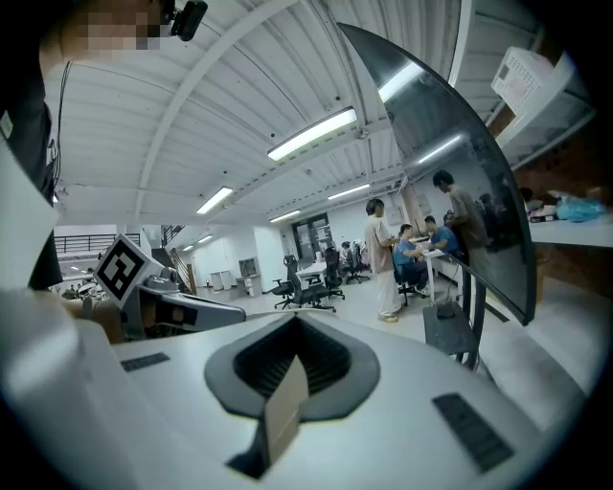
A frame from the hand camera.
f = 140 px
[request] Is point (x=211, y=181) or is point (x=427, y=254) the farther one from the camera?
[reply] point (x=211, y=181)
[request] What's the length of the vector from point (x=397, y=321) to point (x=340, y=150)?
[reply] 2.96 m
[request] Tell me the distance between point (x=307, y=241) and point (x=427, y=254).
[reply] 3.27 m
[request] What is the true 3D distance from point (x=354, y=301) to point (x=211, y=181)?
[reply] 3.59 m
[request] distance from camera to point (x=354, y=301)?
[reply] 2.55 m
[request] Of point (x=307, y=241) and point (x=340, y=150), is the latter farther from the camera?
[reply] no
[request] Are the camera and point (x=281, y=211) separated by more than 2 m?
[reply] yes
